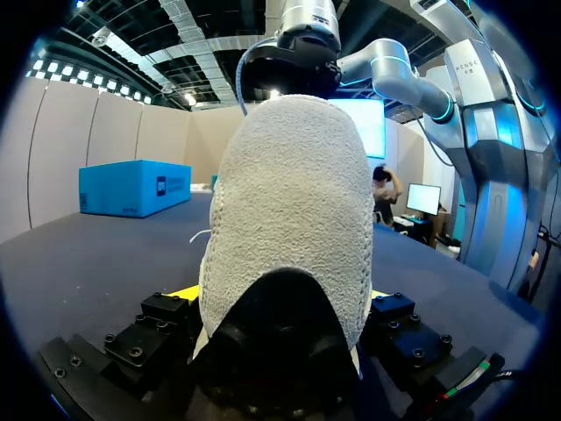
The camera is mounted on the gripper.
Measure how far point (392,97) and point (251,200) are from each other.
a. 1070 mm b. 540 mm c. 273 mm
b. 540 mm
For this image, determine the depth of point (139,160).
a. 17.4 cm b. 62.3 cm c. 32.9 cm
c. 32.9 cm
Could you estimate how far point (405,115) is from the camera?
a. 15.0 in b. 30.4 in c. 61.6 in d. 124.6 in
d. 124.6 in
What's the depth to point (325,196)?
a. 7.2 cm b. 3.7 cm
a. 7.2 cm
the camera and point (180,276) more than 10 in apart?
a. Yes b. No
b. No
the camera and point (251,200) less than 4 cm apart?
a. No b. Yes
a. No
